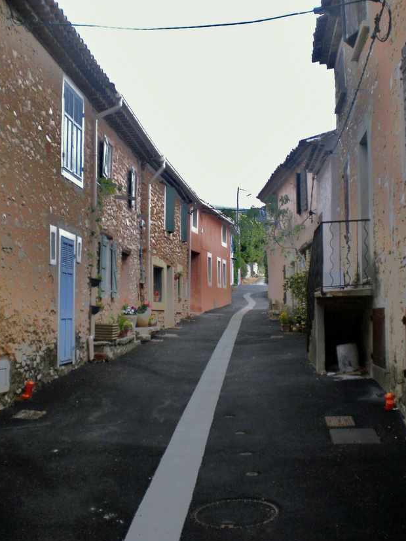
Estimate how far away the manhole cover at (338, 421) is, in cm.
629.3
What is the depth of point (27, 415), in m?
7.168
